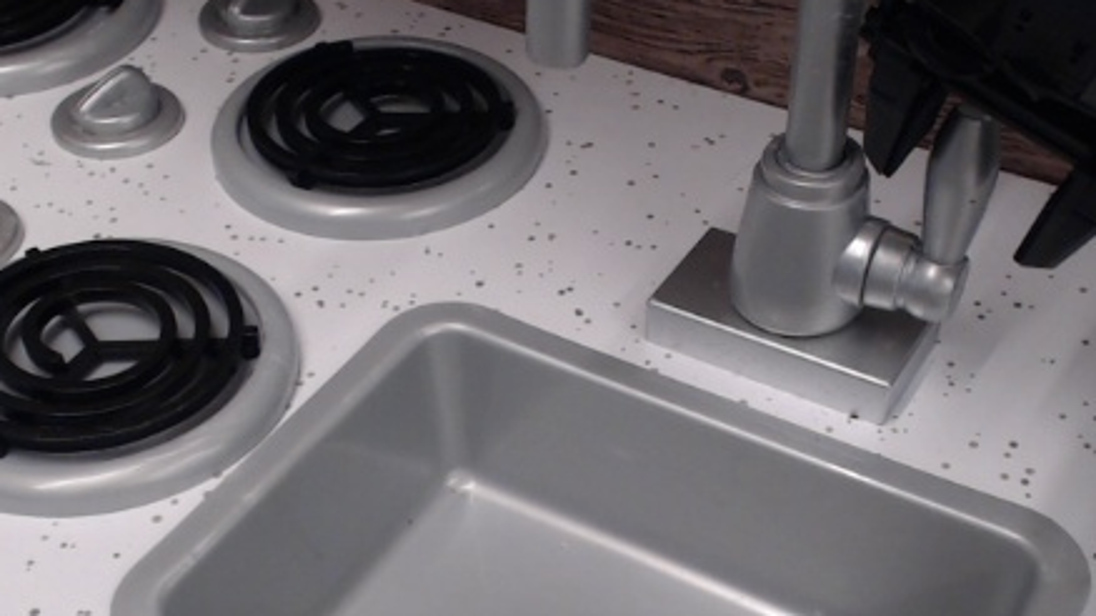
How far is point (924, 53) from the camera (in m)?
0.427
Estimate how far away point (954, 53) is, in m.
0.428
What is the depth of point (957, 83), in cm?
43.2
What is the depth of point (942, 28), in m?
0.432
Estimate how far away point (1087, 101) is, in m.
0.402
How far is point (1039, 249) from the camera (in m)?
0.449
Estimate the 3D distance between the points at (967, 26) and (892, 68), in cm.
2.7
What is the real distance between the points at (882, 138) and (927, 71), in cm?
3.0
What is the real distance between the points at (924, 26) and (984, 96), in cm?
2.6
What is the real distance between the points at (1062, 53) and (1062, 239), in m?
0.063
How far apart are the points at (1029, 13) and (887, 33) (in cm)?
4.5
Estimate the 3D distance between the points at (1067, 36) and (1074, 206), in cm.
5.4
